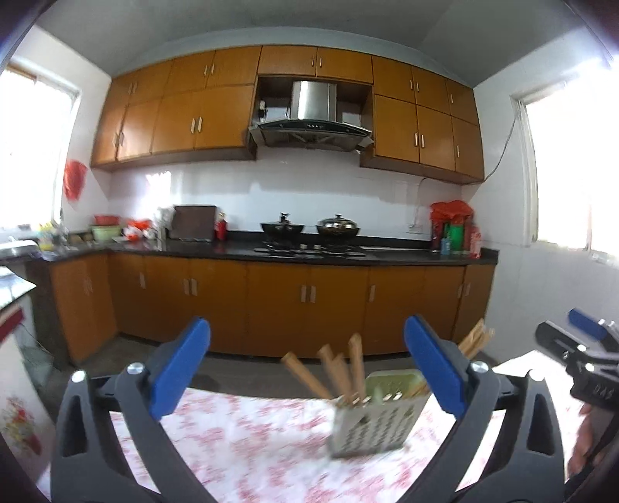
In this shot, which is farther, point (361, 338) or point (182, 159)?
point (182, 159)

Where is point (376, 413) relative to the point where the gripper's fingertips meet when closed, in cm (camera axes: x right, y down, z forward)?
(8.9, 17.2, 11.6)

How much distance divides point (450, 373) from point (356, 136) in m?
1.678

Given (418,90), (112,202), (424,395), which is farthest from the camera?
(112,202)

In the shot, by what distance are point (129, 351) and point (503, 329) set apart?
2853mm

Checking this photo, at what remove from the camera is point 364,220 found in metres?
1.952

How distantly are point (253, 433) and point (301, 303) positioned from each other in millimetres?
1122

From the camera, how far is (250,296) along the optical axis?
1.403 meters

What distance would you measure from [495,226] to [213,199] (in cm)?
238.2

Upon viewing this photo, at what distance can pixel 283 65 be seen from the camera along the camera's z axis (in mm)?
1388

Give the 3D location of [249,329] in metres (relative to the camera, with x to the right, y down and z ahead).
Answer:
(-0.372, 0.490, 1.436)

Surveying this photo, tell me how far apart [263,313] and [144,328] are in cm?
94.8

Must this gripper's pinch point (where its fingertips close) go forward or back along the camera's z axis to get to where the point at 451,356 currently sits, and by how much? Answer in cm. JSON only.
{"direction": "back", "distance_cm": 5.7}

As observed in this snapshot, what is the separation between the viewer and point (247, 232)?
1901 millimetres

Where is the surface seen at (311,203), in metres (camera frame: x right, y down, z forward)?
(0.030, -0.402, 1.909)

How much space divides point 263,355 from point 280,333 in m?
0.212

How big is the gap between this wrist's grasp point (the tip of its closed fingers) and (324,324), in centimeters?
139.9

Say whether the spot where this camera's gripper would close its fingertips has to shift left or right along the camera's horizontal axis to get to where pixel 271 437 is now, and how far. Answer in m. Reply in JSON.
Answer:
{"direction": "left", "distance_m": 0.060}

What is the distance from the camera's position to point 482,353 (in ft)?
4.808

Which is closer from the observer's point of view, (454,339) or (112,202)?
(454,339)

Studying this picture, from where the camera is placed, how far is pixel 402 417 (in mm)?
257

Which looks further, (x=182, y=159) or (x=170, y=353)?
(x=182, y=159)

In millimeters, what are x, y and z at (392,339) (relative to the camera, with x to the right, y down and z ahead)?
(594, 607, 1514)

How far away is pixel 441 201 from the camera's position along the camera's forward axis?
1974mm

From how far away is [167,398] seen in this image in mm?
62

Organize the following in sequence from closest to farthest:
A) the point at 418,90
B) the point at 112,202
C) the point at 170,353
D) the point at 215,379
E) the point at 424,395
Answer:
the point at 170,353
the point at 424,395
the point at 215,379
the point at 418,90
the point at 112,202

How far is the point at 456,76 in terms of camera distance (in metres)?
1.458
